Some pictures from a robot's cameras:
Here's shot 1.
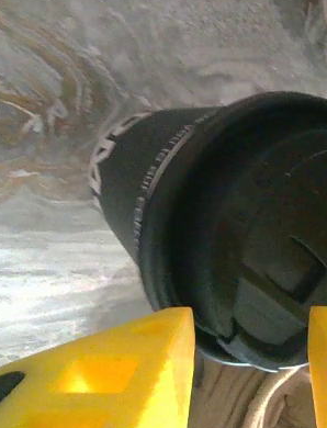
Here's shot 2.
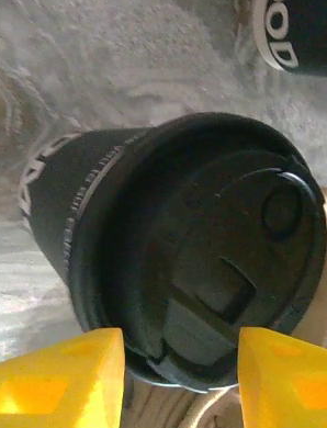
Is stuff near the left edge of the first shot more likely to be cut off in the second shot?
Yes.
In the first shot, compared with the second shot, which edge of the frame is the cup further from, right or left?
Left.
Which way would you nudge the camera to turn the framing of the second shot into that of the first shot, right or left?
Left.
